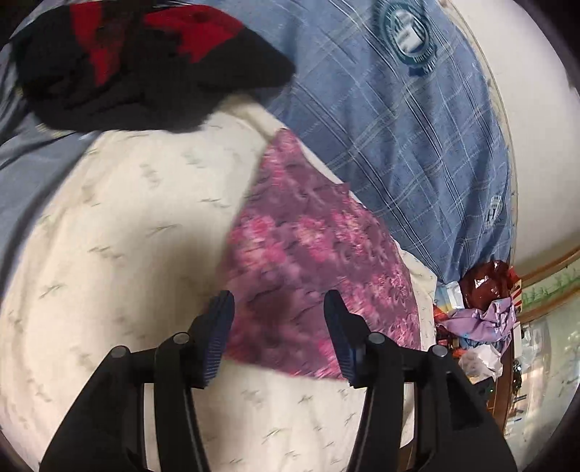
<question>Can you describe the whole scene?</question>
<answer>The view looks down past black gripper fingers at a cream leaf-print cover with a maroon and pink floral cloth spread on it. A blue checked blanket lies beyond the cloth, and a black-and-red fabric item is at the upper left. At the right edge there is a cluttered area with assorted items and a pale curved surface.</answer>
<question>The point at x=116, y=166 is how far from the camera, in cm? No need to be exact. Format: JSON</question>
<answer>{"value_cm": 13}</answer>
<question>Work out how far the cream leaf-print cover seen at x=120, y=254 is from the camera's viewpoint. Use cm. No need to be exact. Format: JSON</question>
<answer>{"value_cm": 12}</answer>
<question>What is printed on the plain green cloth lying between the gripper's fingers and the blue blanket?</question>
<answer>The cloth there is not plain green; it is dark maroon with a pink floral pattern.</answer>
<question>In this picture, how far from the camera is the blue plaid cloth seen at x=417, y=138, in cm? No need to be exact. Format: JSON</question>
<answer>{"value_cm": 31}</answer>
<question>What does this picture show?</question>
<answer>A black two-fingered gripper is held over a maroon floral cloth lying on a cream leaf-print cover, with a blue checked blanket and a black-and-red fabric item nearby.</answer>
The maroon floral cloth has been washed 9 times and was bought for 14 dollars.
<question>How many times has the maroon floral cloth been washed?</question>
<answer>The maroon floral cloth has been washed 9 times.</answer>
